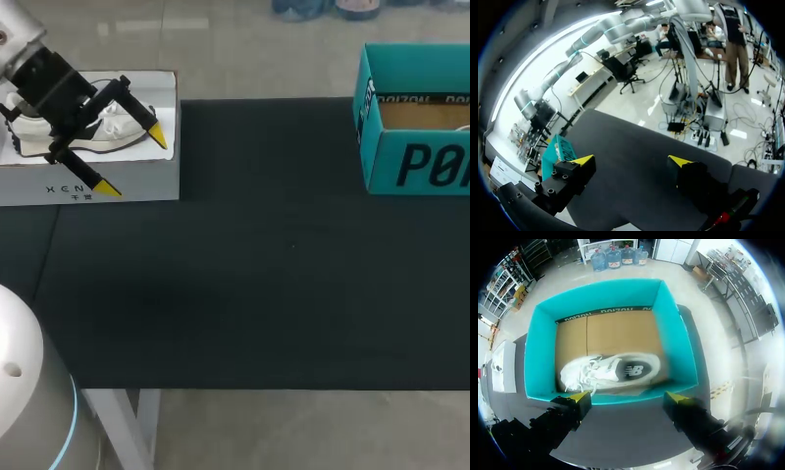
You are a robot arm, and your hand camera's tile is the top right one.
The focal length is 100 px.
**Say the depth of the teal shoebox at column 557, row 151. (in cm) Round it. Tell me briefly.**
From the lens, the teal shoebox at column 557, row 151 is about 55 cm away.

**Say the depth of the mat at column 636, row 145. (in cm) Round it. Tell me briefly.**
From the lens, the mat at column 636, row 145 is about 46 cm away.

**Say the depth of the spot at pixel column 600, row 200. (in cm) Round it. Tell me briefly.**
From the lens, the spot at pixel column 600, row 200 is about 33 cm away.

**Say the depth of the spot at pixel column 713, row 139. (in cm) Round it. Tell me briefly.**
From the lens, the spot at pixel column 713, row 139 is about 77 cm away.

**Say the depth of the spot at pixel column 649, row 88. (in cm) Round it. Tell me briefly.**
From the lens, the spot at pixel column 649, row 88 is about 208 cm away.

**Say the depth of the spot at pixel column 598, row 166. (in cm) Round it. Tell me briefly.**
From the lens, the spot at pixel column 598, row 166 is about 47 cm away.

